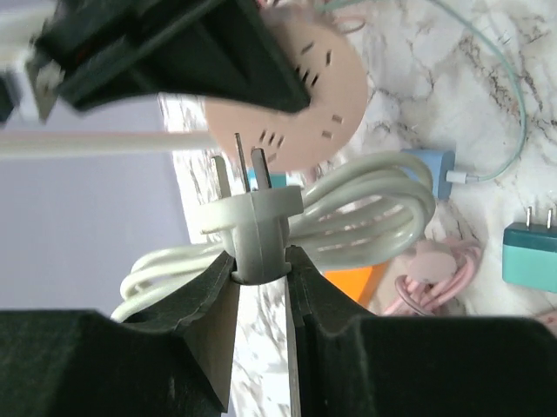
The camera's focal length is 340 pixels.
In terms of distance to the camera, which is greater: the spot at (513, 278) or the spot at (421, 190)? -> the spot at (513, 278)
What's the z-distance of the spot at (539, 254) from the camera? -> roughly 245 mm
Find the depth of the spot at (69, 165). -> roughly 621 mm
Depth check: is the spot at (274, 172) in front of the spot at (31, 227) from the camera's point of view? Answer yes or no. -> yes
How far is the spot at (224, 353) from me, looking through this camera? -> roughly 102 mm
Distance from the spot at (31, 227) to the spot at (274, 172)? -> roughly 528 mm
